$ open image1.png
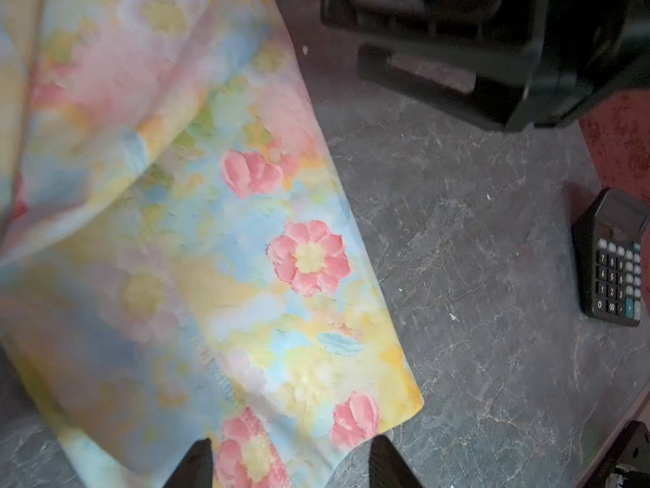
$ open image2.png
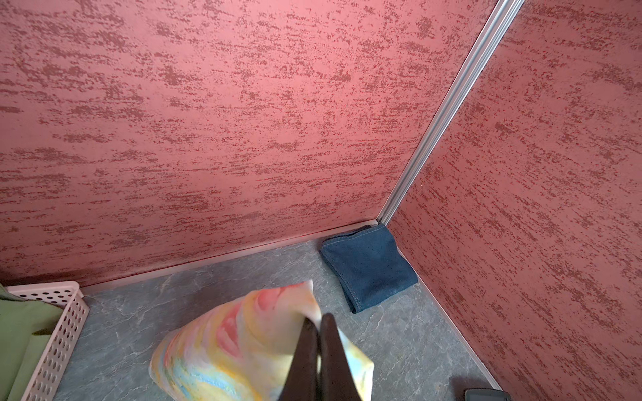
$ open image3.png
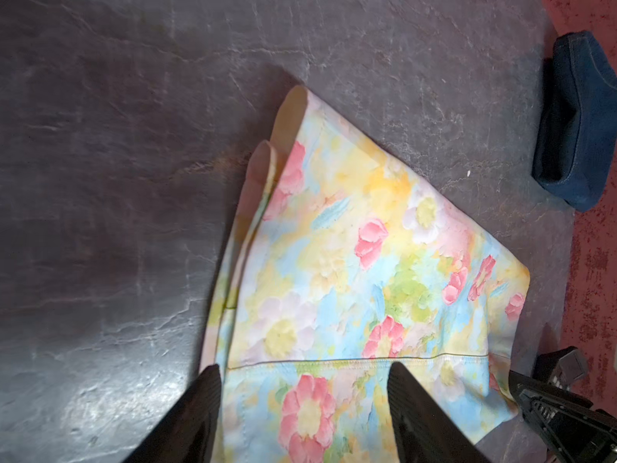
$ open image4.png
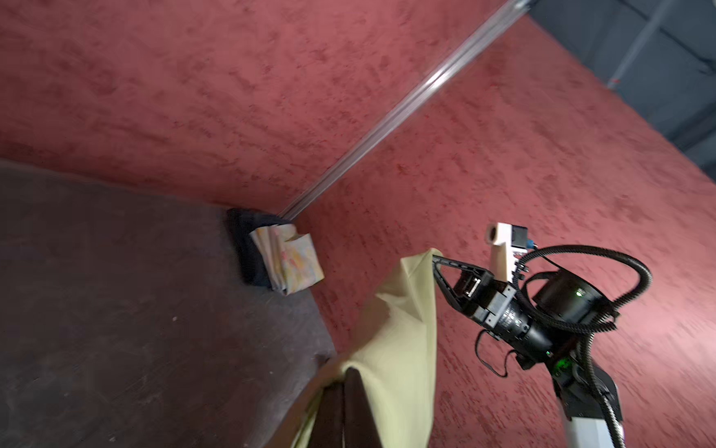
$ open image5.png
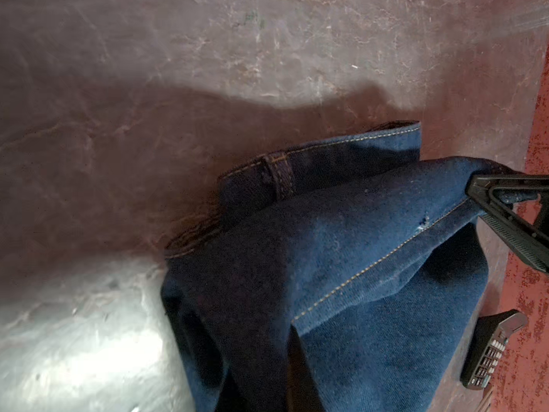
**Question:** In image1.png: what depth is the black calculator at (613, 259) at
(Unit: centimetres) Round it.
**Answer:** ~45 cm

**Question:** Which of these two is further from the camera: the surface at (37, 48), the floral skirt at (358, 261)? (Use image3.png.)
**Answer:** The floral skirt at (358, 261)

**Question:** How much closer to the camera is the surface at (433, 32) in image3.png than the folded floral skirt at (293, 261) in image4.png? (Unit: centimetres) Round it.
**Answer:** 55 cm

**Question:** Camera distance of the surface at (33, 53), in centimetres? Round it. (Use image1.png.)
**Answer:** ~17 cm

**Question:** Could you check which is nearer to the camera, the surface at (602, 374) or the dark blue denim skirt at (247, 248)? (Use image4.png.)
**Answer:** The surface at (602, 374)

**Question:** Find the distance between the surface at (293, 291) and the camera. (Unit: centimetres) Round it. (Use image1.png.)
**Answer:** ~21 cm

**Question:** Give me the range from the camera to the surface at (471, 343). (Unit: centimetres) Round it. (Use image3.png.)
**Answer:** ~28 cm

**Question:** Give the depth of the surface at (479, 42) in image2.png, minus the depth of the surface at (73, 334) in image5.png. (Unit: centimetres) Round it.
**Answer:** 42 cm

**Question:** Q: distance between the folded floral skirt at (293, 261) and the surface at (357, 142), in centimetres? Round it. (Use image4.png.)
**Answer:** ~42 cm

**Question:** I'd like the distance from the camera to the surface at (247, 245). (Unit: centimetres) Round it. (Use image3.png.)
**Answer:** ~14 cm

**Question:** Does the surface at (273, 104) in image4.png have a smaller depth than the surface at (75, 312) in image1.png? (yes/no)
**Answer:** No

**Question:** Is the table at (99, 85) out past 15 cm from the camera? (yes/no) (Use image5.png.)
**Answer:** No

